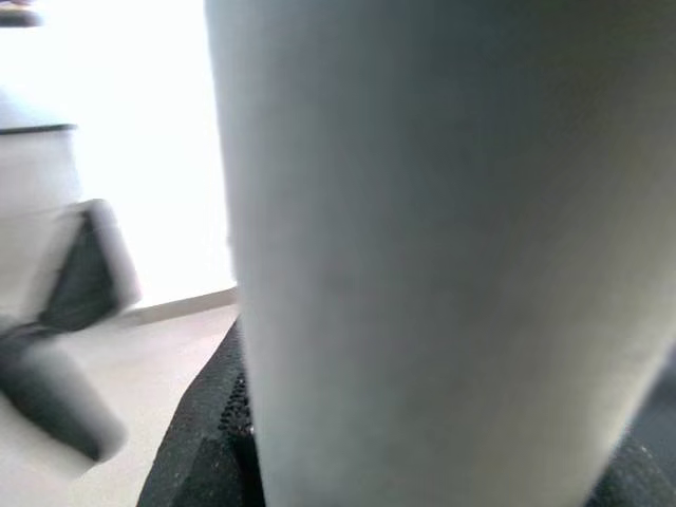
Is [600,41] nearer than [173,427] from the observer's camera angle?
Yes

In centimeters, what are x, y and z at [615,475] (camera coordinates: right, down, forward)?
(3.8, 3.1, 6.0)

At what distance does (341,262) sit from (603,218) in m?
0.027

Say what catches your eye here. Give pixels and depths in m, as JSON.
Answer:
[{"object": "leg", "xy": [423, 254], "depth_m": 0.046}]

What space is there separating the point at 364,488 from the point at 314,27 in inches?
2.32

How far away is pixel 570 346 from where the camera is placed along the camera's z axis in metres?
0.050

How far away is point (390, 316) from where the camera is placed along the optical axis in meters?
0.049

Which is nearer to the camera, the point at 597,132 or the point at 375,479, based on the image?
the point at 597,132

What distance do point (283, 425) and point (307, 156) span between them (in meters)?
0.038

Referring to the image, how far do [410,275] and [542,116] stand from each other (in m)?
0.020

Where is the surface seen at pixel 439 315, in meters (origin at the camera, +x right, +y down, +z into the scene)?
(0.011, 0.007, 0.048)

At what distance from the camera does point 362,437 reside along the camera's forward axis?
56mm

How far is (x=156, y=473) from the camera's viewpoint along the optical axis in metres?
0.063

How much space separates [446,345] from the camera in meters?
0.049

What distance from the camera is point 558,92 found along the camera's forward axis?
0.039 m

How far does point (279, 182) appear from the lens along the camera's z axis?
4.5 cm

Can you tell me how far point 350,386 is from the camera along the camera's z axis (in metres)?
0.053
